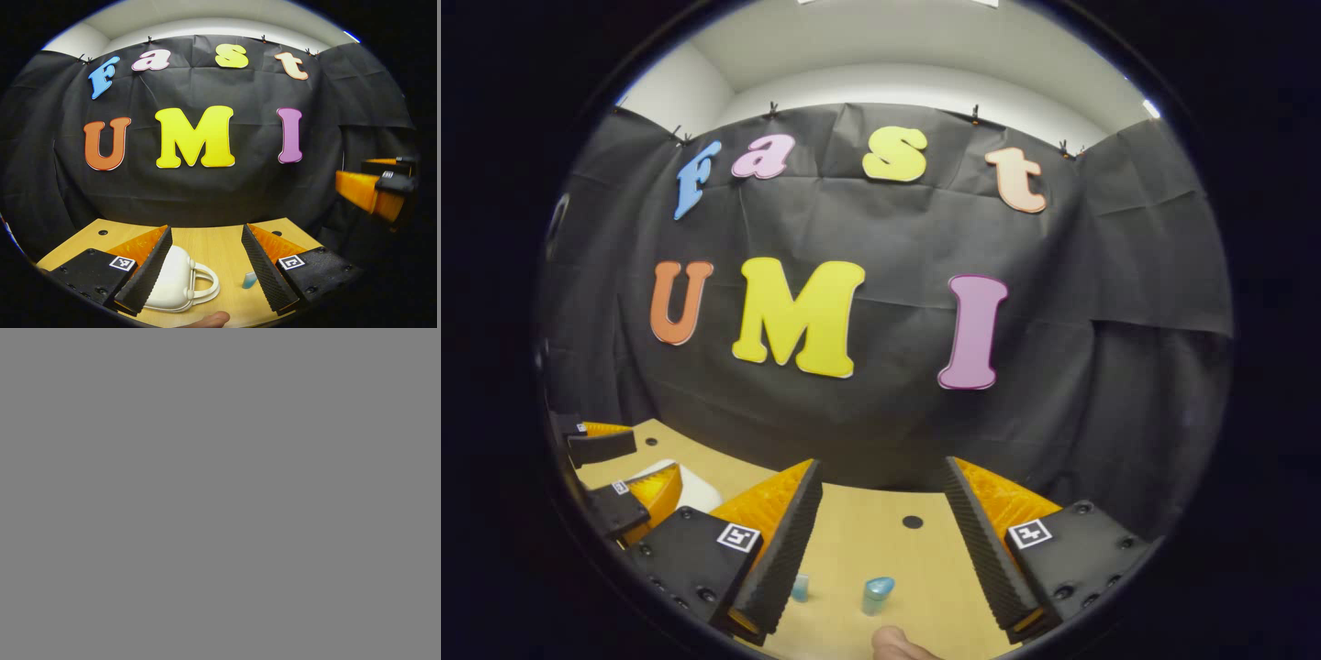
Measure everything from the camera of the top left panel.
[INFO] the light wood worktop near [211, 246] depth (from camera) (inches): 19.1
[INFO] the black cloth near [202, 196] range from camera (inches): 23.8
[INFO] point [192, 130] distance from viewpoint (inches): 22.5
[INFO] point [168, 166] camera range (inches): 22.6
[INFO] range to point [142, 156] (inches): 21.9
[INFO] point [182, 236] z distance from camera (inches): 21.2
